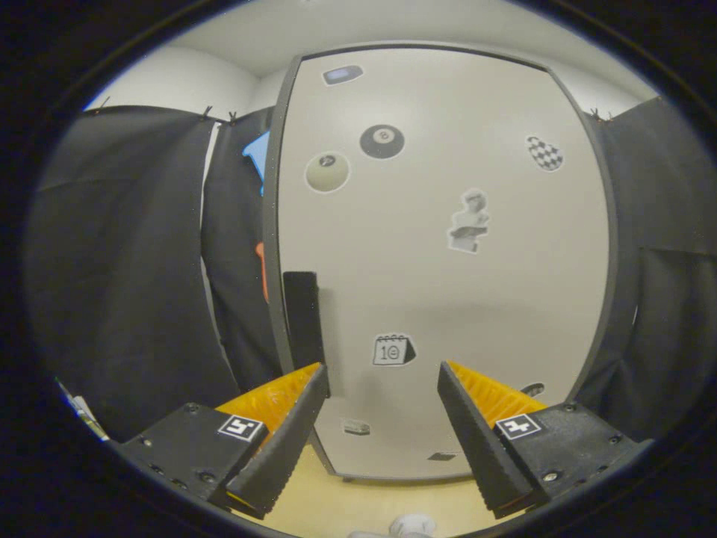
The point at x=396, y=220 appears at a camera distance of 21.5 centimeters.
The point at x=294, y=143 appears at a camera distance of 22.6 centimeters.
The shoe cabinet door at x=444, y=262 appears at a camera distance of 21.1 centimeters.
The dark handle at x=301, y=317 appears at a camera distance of 22.6 centimeters.
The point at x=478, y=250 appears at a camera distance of 20.3 centimeters.
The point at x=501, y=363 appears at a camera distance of 21.1 centimeters.
